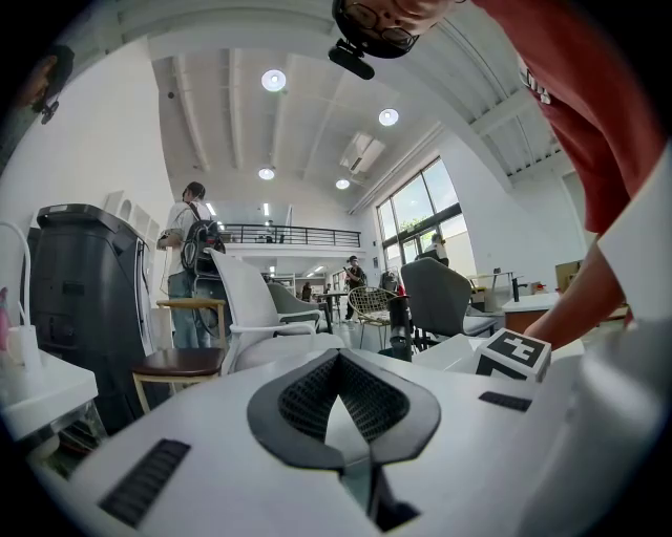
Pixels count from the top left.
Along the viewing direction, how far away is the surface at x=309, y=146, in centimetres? Maybe 464.2 cm.
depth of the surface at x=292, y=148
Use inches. 182.8 in from the camera.
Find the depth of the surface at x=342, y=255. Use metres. That's 6.908 m.
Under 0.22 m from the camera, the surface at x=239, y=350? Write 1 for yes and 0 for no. 0
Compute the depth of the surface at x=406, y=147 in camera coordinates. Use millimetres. Estimated at 3983 mm.
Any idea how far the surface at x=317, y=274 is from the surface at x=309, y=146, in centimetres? Close to 517.5 cm.
